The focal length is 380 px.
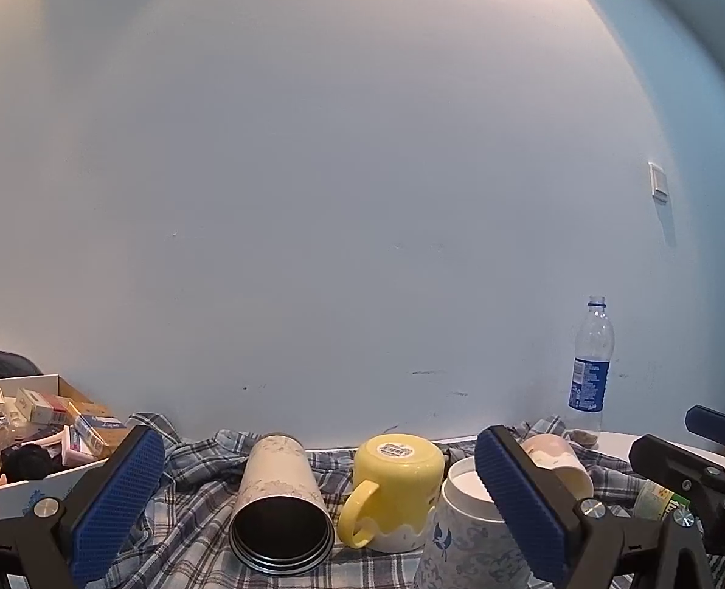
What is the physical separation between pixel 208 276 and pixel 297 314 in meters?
0.130

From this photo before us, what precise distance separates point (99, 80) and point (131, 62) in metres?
0.057

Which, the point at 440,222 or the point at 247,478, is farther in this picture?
the point at 440,222

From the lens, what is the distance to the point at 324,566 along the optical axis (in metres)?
0.253

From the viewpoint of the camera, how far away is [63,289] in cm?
39.9

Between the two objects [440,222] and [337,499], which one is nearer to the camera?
[337,499]

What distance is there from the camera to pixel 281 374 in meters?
0.489

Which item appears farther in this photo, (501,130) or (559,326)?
(559,326)

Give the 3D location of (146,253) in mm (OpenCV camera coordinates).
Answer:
(-284, -59, 435)

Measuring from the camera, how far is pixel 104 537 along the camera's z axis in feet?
0.188

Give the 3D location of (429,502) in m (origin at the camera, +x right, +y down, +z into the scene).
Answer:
(0.063, 0.179, 0.287)

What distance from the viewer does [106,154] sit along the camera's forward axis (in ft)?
1.348

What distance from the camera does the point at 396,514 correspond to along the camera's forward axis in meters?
0.280

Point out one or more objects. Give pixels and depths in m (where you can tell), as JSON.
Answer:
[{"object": "yellow mug", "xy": [396, 489], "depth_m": 0.280}, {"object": "blue-patterned paper cup", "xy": [463, 565], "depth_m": 0.135}, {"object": "cream tumbler", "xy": [279, 504]}]

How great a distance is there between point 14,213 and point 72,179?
0.117 meters

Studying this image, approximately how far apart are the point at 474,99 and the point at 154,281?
57.4 cm

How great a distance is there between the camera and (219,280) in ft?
1.521

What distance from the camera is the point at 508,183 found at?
576mm
